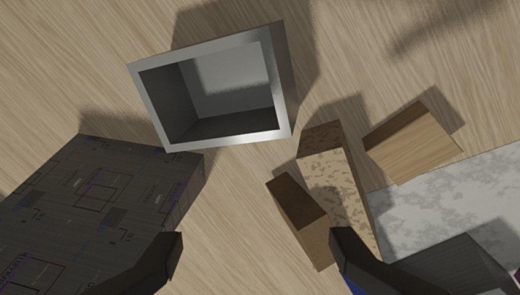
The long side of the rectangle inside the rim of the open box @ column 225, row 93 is 8.5 cm.
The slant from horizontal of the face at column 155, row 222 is 76°.
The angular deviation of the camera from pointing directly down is 32°.
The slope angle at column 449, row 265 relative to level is 90°.
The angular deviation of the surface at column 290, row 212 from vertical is 0°.
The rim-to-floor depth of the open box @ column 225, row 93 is 5.0 cm.
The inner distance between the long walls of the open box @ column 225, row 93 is 5.5 cm.
